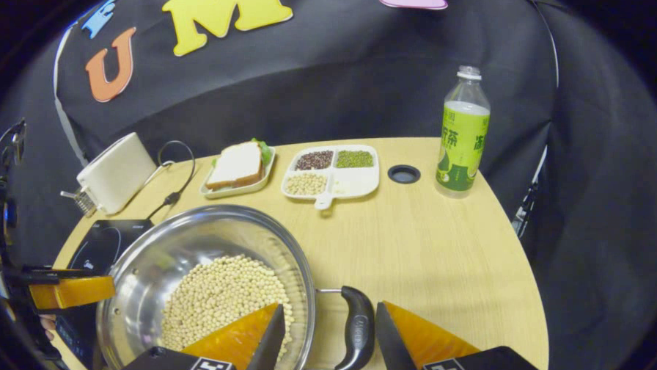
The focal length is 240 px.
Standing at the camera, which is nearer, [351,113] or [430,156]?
[430,156]

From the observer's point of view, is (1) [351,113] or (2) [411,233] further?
(1) [351,113]

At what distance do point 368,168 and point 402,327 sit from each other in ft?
1.007

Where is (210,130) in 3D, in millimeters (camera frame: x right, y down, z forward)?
(-354, -198, 636)

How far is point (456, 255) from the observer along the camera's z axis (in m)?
0.236

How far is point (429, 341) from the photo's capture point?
0.258 feet

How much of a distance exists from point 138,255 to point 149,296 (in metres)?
0.063

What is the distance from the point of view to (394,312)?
0.112 metres

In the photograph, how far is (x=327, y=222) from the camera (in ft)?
1.049

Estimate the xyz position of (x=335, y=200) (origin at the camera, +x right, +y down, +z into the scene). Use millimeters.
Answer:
(11, 27, 354)

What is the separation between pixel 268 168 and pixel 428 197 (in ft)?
0.968

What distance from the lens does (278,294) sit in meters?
0.210

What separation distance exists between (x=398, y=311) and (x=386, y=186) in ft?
0.871

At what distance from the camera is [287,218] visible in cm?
33.9

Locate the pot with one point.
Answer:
[179,247]

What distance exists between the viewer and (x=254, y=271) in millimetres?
239

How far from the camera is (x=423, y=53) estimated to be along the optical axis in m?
0.464

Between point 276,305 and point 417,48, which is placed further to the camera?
point 417,48
